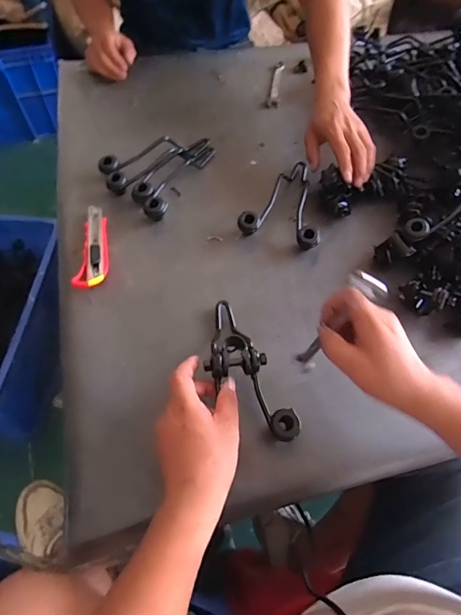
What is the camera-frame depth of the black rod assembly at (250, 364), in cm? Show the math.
Opposite edges: (217, 302), (289, 442)
Physical size across the view ≈ 18.5 cm
Size in the image = √((289 - 217)² + (442 - 302)²) = 157 px
Focal length ≈ 400 px
Depth = focal length × physical size / size in the image = 400 × 18.5 / 157 = 47.1 cm
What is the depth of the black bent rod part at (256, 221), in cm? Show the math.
Opposite edges: (303, 161), (303, 251)
Physical size across the view ≈ 14.7 cm
Size in the image = 251 - 161 = 90 px
Depth = focal length × physical size / size in the image = 400 × 14.7 / 90 = 65.3 cm
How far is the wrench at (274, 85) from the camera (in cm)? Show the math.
Opposite edges: (280, 61), (270, 108)
Physical size across the view ≈ 10.2 cm
Size in the image = √((280 - 270)² + (108 - 61)²) = 48 px
Depth = focal length × physical size / size in the image = 400 × 10.2 / 48 = 85.0 cm
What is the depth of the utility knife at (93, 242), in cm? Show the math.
Opposite edges: (100, 208), (80, 289)
Physical size across the view ≈ 12.3 cm
Size in the image = √((100 - 80)² + (289 - 208)²) = 83 px
Depth = focal length × physical size / size in the image = 400 × 12.3 / 83 = 59.3 cm
